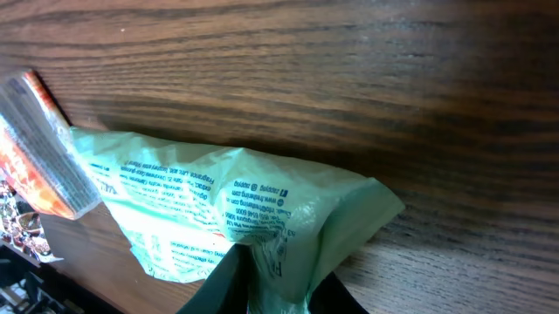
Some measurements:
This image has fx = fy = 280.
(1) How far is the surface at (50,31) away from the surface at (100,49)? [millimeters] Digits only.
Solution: 30
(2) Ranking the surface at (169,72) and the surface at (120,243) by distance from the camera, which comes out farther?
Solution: surface at (120,243)
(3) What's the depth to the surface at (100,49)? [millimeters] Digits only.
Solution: 103
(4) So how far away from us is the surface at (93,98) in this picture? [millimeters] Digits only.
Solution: 123
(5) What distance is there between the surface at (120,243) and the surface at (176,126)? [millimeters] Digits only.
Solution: 155
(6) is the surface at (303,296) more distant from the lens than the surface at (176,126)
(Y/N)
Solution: N.
